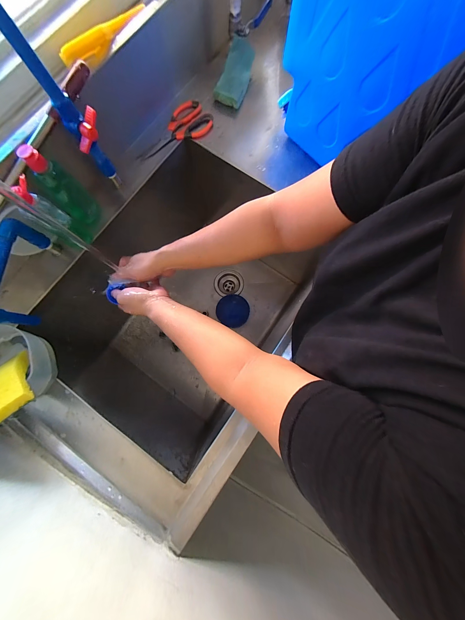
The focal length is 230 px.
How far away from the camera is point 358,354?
0.623 feet

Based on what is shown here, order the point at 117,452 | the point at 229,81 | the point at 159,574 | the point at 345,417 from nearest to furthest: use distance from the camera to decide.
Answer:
the point at 345,417
the point at 159,574
the point at 117,452
the point at 229,81

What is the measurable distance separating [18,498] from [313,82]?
82.2 cm

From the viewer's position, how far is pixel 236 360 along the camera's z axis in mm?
294

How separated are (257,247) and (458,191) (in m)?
0.229

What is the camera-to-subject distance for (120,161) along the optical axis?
1.693ft

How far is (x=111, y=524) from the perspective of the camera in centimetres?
36.6

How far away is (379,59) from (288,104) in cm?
22.7

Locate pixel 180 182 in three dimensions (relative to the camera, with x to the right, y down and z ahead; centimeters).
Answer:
(-17.5, -43.5, 76.7)

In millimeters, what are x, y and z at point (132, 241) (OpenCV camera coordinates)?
(-377, -259, 850)

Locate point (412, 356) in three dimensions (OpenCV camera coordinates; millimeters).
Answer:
(120, 31, 150)

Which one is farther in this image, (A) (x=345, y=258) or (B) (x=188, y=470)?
(B) (x=188, y=470)

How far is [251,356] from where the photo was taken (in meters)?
0.299

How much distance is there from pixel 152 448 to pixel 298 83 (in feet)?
2.476

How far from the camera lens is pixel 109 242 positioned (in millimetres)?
812

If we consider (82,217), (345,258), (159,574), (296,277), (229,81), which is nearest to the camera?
(345,258)

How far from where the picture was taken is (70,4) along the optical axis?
40.8 cm

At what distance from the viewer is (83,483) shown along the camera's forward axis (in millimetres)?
399

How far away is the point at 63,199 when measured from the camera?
0.429 m

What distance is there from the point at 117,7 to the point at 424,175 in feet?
2.336

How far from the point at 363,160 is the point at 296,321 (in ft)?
0.730

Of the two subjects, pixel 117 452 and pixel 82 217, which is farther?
pixel 82 217

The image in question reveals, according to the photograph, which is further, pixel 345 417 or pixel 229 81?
pixel 229 81
